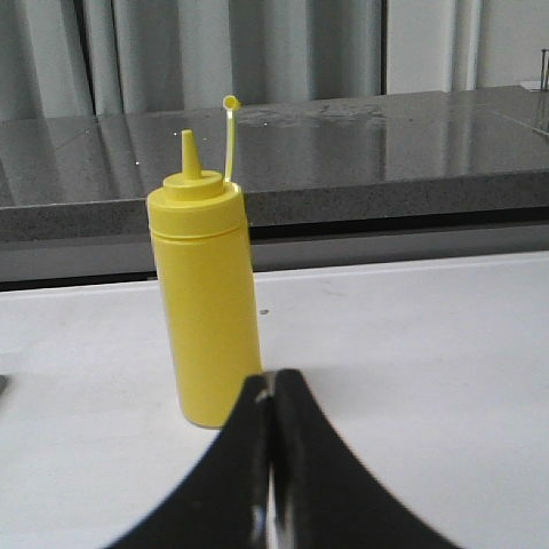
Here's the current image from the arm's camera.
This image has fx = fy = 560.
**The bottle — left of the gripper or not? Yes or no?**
Yes.

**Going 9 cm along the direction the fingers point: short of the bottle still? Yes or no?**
Yes.

